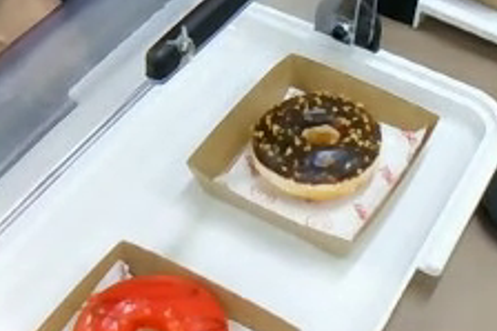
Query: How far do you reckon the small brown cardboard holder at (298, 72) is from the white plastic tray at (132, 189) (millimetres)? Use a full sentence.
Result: The actual distance between the small brown cardboard holder at (298, 72) and the white plastic tray at (132, 189) is close to 163 millimeters.
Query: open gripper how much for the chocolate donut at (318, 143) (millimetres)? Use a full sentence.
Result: A grasp on the chocolate donut at (318, 143) requires a jaw opening of about 91 millimeters.
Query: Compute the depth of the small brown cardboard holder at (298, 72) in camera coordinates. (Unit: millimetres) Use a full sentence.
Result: In this image, the depth of the small brown cardboard holder at (298, 72) is roughly 625 millimeters.
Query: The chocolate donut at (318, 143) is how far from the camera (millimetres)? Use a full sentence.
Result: The chocolate donut at (318, 143) has a depth from the camera of 571 millimeters.
